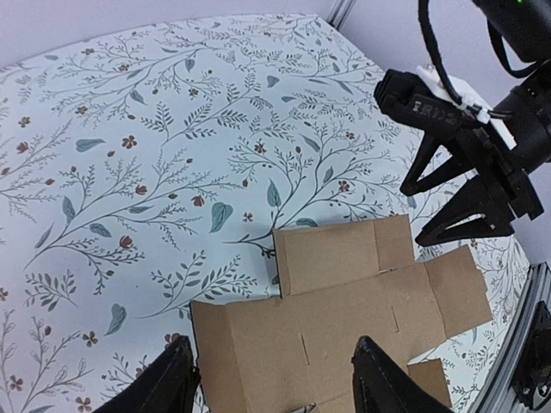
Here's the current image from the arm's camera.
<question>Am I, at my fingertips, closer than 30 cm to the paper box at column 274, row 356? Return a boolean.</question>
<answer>true</answer>
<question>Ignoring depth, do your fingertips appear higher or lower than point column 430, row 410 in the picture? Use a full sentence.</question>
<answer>The fingertips are higher in the picture.</answer>
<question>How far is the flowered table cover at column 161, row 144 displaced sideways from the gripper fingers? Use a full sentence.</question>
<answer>The off-center distance of the flowered table cover at column 161, row 144 from the gripper centerline is 118 mm left.</answer>
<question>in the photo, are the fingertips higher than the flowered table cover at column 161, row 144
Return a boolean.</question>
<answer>False.</answer>
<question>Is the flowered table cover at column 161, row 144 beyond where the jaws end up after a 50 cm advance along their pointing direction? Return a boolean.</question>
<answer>false</answer>
